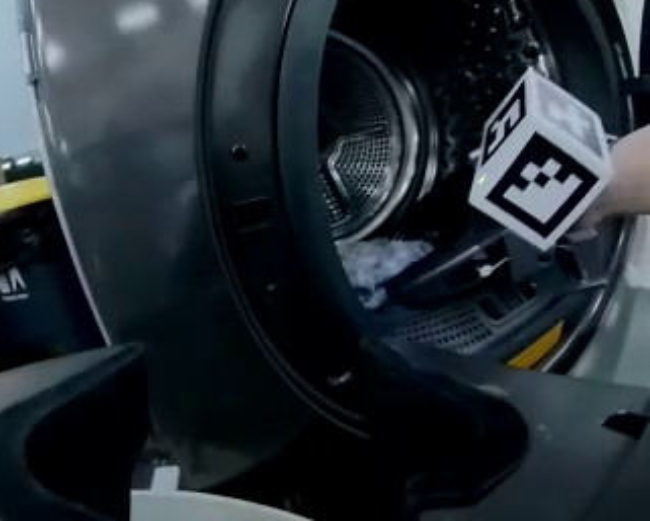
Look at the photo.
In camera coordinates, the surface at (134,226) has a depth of 115 mm.
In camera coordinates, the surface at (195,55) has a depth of 98 mm.
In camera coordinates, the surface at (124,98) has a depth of 94 mm.
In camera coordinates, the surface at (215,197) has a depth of 127 mm.
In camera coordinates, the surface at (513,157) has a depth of 167 mm.
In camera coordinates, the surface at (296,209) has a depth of 145 mm.
